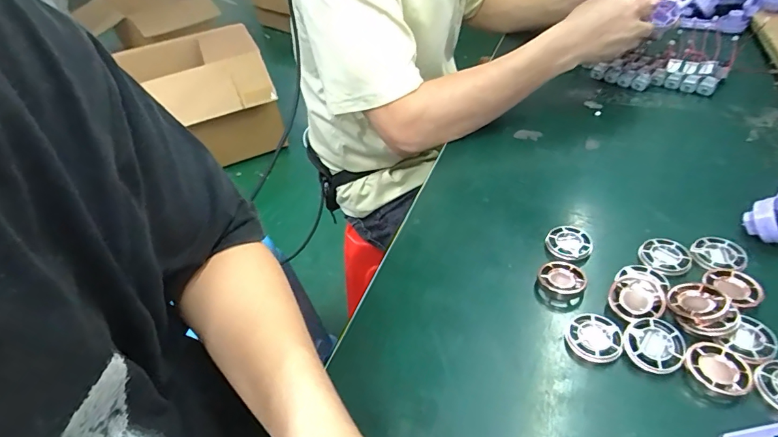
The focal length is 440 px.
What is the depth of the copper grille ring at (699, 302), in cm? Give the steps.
Edges: (667, 293), (729, 309)
Real span ≈ 4.8 cm
Span in the image = √((729 − 667)² + (309 − 293)²) = 64 px
Depth = focal length × real span / span in the image = 440 × 4.8 / 64 = 33.0 cm
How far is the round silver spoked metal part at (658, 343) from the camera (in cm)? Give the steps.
Edges: (622, 343), (685, 343)
Real span ≈ 4.6 cm
Span in the image = 685 − 622 = 63 px
Depth = focal length × real span / span in the image = 440 × 4.6 / 63 = 32.1 cm
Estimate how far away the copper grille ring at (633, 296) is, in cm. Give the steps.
Edges: (607, 299), (666, 299)
Real span ≈ 4.6 cm
Span in the image = 666 − 607 = 59 px
Depth = focal length × real span / span in the image = 440 × 4.6 / 59 = 34.3 cm
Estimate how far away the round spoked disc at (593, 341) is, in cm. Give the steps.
Edges: (564, 338), (621, 338)
Real span ≈ 4.4 cm
Span in the image = 621 − 564 = 57 px
Depth = focal length × real span / span in the image = 440 × 4.4 / 57 = 34.0 cm
